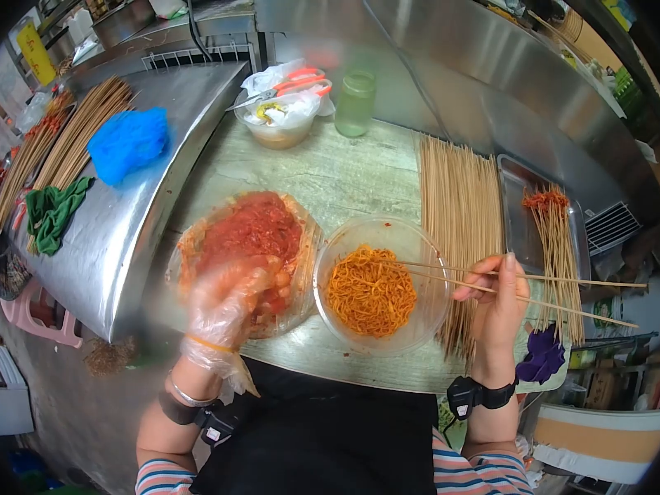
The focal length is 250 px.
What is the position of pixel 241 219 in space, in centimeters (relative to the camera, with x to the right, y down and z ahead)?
(-13.0, -4.2, 35.5)

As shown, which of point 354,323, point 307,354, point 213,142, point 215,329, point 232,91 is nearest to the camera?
point 215,329

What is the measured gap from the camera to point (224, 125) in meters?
0.49

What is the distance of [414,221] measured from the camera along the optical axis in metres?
0.45

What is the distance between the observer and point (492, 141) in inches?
19.83

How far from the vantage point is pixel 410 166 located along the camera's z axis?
494 millimetres

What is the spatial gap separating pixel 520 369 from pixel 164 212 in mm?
729

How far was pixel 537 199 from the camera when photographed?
47.5 cm

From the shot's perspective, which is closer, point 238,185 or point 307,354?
point 307,354

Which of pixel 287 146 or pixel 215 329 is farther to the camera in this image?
pixel 287 146

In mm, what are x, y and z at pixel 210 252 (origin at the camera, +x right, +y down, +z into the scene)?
(-177, 8, 347)

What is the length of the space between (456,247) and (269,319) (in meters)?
0.34

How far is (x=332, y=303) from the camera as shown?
1.143 feet

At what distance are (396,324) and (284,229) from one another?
0.679 feet

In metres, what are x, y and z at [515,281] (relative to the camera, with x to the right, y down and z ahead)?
(0.198, 0.036, 0.214)

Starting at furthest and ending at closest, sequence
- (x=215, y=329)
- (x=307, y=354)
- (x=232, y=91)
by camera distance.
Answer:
1. (x=232, y=91)
2. (x=307, y=354)
3. (x=215, y=329)

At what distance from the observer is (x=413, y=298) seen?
1.144ft

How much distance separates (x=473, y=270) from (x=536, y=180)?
518 millimetres

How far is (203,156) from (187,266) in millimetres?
270

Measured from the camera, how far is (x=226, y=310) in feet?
0.68

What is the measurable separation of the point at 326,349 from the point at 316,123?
0.45 meters

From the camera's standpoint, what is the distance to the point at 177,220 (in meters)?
0.42
